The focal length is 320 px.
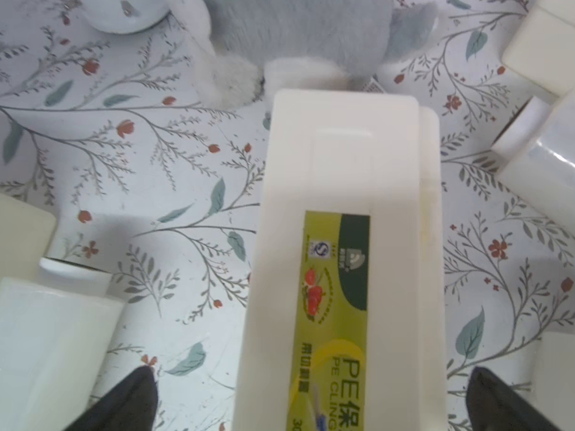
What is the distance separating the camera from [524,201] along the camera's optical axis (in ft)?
0.725

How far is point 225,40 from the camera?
192 millimetres

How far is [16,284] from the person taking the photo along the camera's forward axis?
190mm

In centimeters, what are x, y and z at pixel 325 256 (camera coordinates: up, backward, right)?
(-1.5, -12.8, 1.6)

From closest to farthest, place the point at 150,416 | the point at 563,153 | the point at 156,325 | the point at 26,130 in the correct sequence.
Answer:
the point at 150,416 → the point at 563,153 → the point at 156,325 → the point at 26,130

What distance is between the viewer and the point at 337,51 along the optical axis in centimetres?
20.4

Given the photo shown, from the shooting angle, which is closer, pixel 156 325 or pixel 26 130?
pixel 156 325

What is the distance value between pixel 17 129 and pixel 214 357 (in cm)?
25.4

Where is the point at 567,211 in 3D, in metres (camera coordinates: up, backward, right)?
(0.002, -0.185, 0.175)

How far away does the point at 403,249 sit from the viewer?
0.125 meters

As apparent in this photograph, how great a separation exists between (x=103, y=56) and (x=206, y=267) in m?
0.216

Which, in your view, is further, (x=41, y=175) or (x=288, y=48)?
(x=41, y=175)

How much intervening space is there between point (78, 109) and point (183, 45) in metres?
0.106

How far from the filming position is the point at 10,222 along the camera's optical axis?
222 mm

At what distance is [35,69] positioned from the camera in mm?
311

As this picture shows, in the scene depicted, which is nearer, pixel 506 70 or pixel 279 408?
pixel 279 408

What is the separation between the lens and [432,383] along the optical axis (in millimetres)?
117

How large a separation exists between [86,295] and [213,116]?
0.154m

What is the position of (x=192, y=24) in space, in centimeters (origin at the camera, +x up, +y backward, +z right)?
(10.1, -18.1, -5.3)

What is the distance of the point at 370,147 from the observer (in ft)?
0.459

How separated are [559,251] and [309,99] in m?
0.205

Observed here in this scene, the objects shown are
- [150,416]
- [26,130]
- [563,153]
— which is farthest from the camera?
[26,130]

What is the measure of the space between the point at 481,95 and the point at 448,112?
0.105 ft
